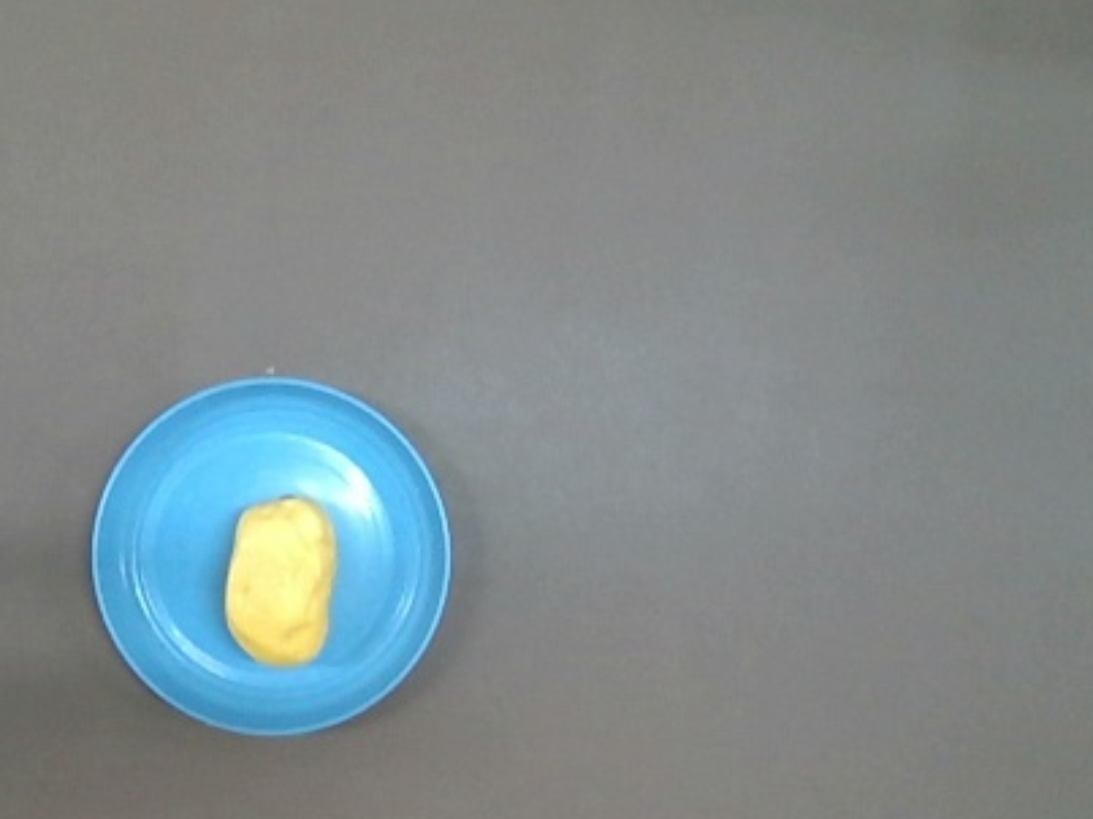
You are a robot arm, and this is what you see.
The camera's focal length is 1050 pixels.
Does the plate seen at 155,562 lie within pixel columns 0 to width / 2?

yes

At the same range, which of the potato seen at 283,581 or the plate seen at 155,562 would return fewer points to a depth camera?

the potato

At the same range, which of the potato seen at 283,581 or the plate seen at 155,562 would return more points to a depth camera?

the plate

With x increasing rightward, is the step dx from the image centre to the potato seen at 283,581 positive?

no

